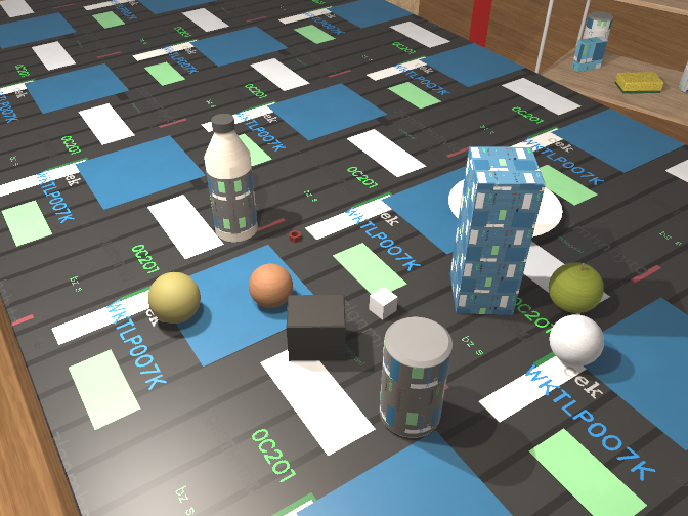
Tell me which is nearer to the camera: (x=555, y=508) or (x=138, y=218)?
(x=555, y=508)

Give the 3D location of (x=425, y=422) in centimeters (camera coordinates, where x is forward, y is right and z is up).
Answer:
(67.5, 8.4, -16.9)

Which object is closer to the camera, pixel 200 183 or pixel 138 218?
pixel 138 218

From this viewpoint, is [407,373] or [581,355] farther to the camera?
[581,355]

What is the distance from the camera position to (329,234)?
95.4cm

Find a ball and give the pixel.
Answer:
(576,340)

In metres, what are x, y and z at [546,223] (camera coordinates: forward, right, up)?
(0.957, 0.292, 0.050)

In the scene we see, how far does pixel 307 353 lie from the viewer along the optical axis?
0.762m

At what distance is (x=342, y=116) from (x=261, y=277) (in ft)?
1.712

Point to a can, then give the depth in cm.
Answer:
(414, 376), 62.4 cm

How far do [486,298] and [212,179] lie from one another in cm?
39.3

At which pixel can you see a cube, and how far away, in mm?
[383, 303], 812 mm

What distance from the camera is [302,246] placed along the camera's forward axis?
0.934 metres

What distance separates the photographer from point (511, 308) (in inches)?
32.50

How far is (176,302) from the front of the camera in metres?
0.776

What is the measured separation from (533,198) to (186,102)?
0.791 metres

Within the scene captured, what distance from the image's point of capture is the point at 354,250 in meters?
0.928

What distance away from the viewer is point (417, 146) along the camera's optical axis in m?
1.142

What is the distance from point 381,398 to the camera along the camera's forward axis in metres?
0.691

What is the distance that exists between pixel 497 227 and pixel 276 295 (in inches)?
10.82

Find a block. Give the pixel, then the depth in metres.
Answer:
(315,328), 0.734 metres
